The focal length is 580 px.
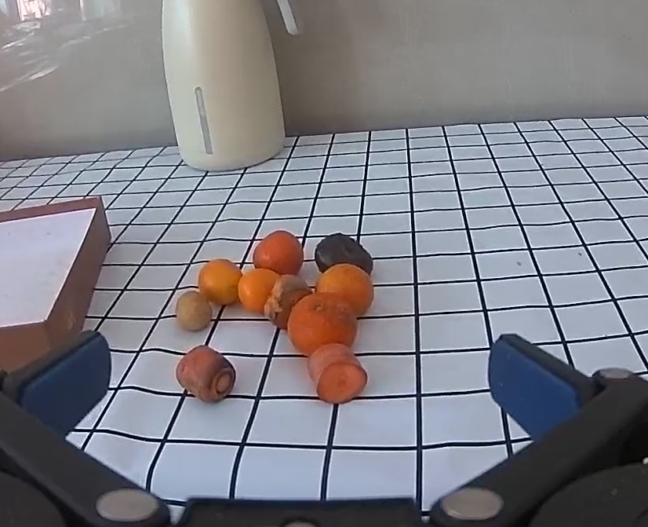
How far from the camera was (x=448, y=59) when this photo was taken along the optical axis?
2.323ft

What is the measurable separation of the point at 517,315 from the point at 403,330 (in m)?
0.079

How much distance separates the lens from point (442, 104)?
0.738m

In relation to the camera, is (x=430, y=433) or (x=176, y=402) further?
(x=176, y=402)

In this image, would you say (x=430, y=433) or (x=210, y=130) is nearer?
(x=430, y=433)

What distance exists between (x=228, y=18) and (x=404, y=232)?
0.312 metres

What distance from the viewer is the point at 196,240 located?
0.532m

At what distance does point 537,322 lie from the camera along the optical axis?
0.372 meters

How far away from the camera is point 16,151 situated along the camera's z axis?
854 mm

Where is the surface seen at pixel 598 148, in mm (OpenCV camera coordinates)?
(315, -125, 611)

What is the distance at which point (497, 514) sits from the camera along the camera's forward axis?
0.194 feet

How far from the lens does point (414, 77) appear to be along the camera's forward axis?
725 millimetres

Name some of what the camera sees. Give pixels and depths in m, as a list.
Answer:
- checked tablecloth [591,232]: 0.459 m
- cream thermos jug [223,60]: 0.613 m

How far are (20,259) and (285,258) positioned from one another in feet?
0.923

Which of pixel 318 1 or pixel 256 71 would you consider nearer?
pixel 256 71

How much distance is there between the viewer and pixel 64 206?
52.3 cm

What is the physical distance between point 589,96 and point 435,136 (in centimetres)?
22.8

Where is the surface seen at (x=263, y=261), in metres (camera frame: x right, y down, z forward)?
(-0.046, -0.002, 0.440)
